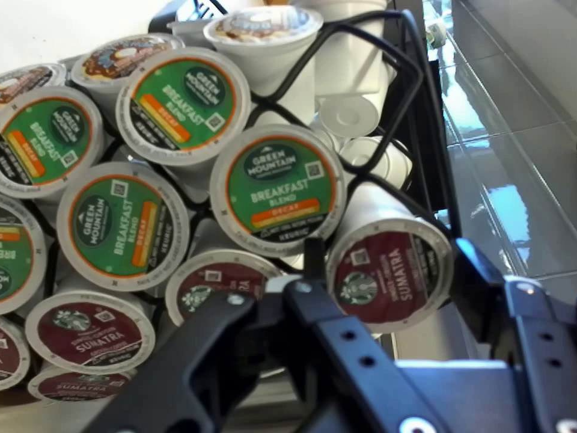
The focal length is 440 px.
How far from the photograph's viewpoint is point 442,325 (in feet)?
2.132

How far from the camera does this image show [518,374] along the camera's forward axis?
0.086 metres

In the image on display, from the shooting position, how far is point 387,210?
16.0cm

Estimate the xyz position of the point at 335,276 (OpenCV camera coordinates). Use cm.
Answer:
(1.8, 2.3, 16.6)

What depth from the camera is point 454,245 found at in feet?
0.518

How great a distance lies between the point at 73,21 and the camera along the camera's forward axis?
39.7 centimetres

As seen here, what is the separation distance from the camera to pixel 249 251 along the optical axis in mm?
169

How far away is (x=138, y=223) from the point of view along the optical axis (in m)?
0.171

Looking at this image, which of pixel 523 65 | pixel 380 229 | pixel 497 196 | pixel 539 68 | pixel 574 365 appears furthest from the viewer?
pixel 523 65

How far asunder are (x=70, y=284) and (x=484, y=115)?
104.7cm

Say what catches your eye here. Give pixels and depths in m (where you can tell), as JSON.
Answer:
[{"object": "rack", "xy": [409, 121]}, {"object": "coffee pod", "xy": [386, 270], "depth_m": 0.164}]

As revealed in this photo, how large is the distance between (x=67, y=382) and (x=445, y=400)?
199mm

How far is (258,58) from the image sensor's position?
170 millimetres

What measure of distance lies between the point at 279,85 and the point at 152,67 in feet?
0.163

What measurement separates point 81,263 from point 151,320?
3.9cm

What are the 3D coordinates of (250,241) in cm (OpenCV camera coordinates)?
(-1.4, 0.9, 16.7)

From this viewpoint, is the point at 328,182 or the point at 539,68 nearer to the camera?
the point at 328,182

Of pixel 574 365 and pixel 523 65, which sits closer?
pixel 574 365
